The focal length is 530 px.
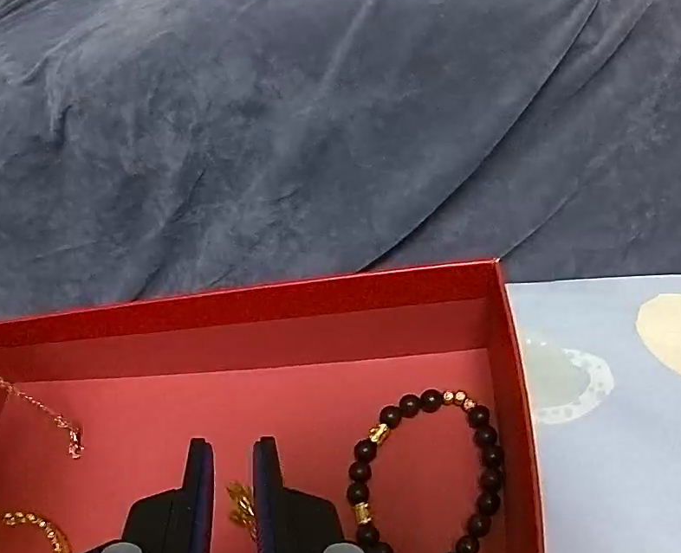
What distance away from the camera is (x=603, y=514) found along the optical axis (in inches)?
6.06

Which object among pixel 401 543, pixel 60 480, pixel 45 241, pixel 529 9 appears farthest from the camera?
pixel 45 241

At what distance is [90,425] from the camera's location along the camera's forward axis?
211mm

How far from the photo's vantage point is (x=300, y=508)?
0.302 feet

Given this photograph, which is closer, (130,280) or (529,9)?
(529,9)

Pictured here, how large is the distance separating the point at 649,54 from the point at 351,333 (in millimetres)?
543

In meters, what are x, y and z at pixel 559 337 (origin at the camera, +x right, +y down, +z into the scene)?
(0.089, 0.023, 0.202)

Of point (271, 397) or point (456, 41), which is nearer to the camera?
point (271, 397)

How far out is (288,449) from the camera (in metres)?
0.190

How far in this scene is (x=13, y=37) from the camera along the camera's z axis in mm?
663

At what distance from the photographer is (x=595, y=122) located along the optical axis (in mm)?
548

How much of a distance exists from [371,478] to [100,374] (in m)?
0.131

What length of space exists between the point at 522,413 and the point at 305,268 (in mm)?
551

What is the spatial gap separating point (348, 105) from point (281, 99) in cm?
7.6

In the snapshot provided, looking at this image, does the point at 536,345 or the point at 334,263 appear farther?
the point at 334,263

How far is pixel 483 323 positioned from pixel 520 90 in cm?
44.1

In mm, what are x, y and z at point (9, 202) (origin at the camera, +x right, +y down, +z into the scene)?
(-480, -118, 671)

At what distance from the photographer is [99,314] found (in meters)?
0.190

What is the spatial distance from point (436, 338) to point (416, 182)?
0.432 m

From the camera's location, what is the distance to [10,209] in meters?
0.680

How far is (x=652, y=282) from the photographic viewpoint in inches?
8.47

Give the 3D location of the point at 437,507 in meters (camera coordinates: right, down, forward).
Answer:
(0.035, 0.076, 0.166)

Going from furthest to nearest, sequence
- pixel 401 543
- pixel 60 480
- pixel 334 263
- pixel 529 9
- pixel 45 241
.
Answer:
pixel 45 241
pixel 334 263
pixel 529 9
pixel 60 480
pixel 401 543
